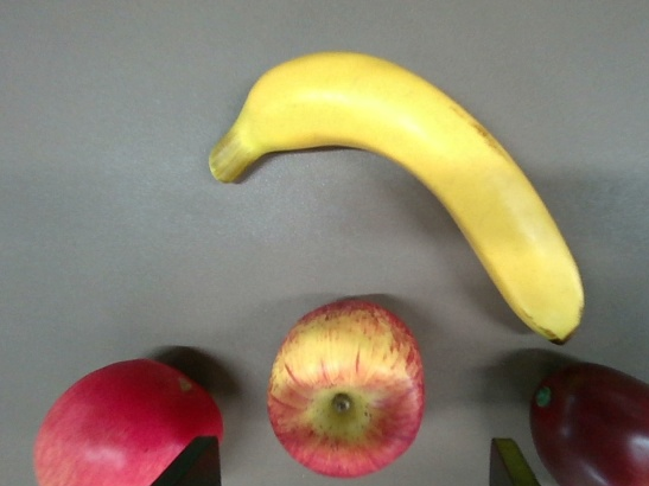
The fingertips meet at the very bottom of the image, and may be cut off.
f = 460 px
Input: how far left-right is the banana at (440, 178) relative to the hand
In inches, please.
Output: right by 1.3 in
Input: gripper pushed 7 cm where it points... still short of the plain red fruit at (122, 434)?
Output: no
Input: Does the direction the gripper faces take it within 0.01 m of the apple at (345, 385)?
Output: no
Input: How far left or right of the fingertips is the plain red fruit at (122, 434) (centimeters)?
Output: left by 10.0 cm
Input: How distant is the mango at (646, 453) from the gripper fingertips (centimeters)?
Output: about 12.4 cm
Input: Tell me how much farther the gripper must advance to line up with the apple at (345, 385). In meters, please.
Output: about 0.020 m
